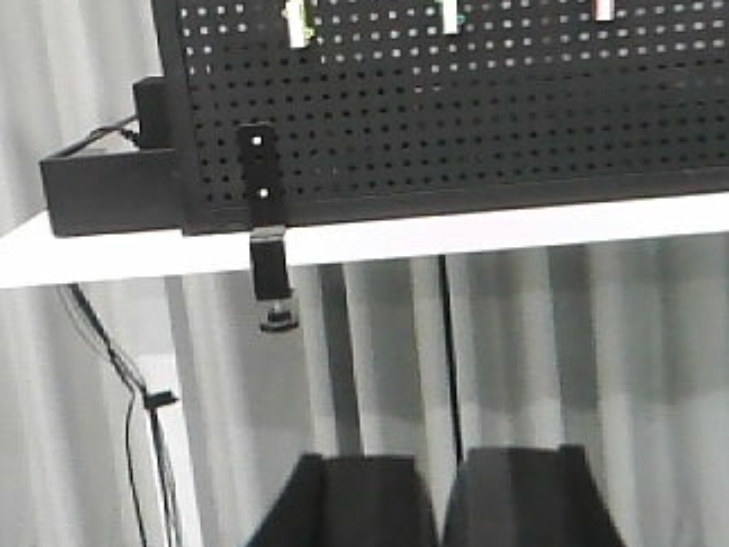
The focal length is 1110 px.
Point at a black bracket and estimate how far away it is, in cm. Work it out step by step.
Pixel: (255, 136)
Endpoints: (254, 125), (278, 331)
Apparent span = √((278 - 254)² + (331 - 125)²) = 207 px
Physical span ≈ 18.0 cm
Depth = focal length · physical span / apparent span = 1110 · 18.0 / 207 = 96.5 cm
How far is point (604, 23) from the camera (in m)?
0.930
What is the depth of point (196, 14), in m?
0.934
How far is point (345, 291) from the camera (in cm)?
171.8
